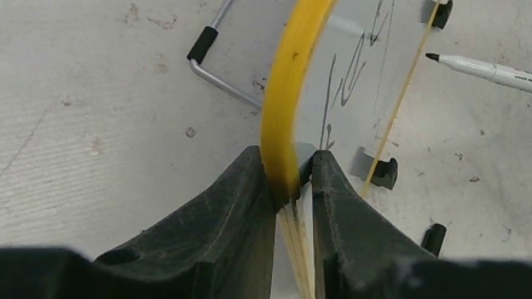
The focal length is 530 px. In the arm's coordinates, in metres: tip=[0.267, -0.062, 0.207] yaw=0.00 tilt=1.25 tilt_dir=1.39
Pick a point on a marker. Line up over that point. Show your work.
Marker: pixel (526, 81)
Going straight down, the gripper lands at: (149, 218)
Gap right in the image ~ 0.152 m
Gap up in the image ~ 0.064 m
Image right, in the arm's axes = (cos(yaw), sin(yaw)) = (cos(0.00), sin(0.00)) = (1.000, 0.000)
Image up, in the arm's axes = (-sin(yaw), cos(yaw)) = (0.000, 1.000)
Move = gap right * image right + gap up * image up = 0.152 * (1.000, 0.000) + 0.064 * (0.000, 1.000) = (0.152, 0.064) m
New position = tip + move = (0.267, -0.062) + (0.152, 0.064) = (0.419, 0.002) m
Distance to move = sqrt(0.152**2 + 0.064**2) = 0.165 m
Lined up before moving (within 0.02 m)? 0.165 >= 0.02, so no
